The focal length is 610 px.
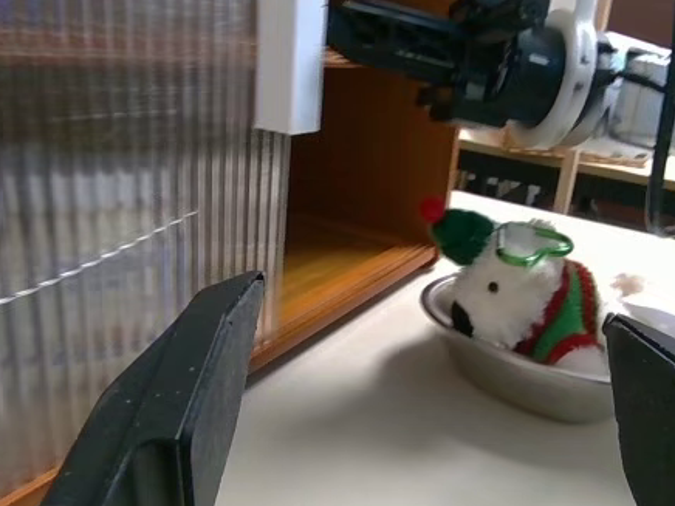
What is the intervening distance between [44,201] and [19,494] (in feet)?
0.350

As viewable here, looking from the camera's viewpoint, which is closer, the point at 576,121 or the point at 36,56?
the point at 36,56

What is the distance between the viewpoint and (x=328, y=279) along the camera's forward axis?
430 mm

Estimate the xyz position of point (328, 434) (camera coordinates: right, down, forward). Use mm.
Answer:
(-4, 92, 309)

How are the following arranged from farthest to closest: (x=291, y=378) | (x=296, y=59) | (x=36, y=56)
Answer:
(x=291, y=378)
(x=296, y=59)
(x=36, y=56)

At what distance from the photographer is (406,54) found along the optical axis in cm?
28.3

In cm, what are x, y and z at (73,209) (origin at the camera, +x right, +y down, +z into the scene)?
(-8.9, -1.5, 21.7)

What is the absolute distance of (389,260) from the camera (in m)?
0.469

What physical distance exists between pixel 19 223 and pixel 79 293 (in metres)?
0.035

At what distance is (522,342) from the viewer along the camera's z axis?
331mm

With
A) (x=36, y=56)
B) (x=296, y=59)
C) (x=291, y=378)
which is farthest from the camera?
(x=291, y=378)

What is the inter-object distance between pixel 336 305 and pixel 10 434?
0.212 m

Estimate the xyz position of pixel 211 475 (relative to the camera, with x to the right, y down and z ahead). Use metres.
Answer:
(-0.016, 0.029, 0.082)

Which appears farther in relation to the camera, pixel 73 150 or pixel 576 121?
pixel 576 121

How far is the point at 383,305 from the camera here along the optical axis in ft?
1.460

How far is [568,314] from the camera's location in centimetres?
32.6

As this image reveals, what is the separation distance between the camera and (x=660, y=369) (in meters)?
0.084

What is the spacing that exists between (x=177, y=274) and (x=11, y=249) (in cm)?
7.4

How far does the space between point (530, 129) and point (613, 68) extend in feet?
0.162

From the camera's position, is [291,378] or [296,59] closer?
[296,59]

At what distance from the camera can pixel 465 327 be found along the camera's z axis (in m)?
0.341

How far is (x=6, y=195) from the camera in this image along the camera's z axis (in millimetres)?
196

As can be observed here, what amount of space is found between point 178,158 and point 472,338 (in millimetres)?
184
